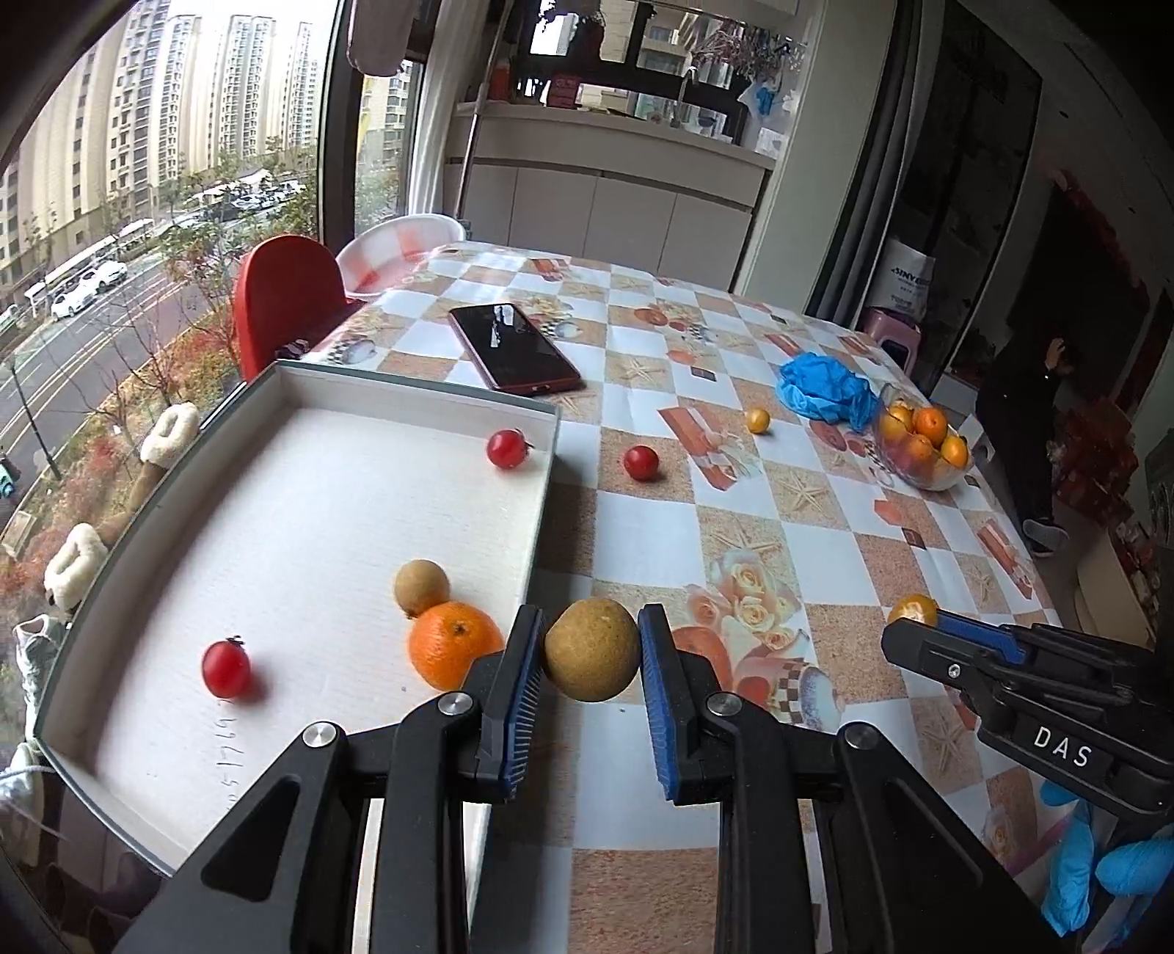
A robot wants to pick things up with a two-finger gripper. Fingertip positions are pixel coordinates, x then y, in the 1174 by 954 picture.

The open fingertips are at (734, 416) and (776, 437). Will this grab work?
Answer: Yes

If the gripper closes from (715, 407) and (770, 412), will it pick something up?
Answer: No

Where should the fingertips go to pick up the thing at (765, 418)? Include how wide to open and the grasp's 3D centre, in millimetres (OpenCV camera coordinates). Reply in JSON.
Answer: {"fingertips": [[724, 412], [787, 439]], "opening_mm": 58, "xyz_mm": [136, -63, 355]}

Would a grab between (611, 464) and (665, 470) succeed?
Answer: Yes

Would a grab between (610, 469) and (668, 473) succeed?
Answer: Yes

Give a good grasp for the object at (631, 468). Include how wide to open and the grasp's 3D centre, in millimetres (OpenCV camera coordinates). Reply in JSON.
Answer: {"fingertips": [[599, 465], [677, 475]], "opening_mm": 51, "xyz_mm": [30, -20, 285]}

